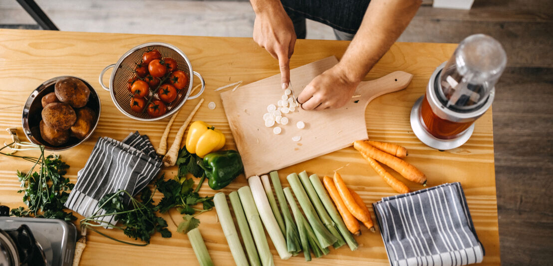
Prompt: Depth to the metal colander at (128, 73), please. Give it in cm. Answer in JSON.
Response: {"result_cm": 89.8}

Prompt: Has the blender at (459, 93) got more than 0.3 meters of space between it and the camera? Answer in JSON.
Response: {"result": true}

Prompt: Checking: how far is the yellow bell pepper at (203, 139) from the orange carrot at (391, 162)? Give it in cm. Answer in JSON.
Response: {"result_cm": 42.4}

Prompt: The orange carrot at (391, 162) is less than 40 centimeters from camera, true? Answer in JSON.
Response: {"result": false}

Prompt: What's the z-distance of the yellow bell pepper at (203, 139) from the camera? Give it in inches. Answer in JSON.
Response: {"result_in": 33.4}

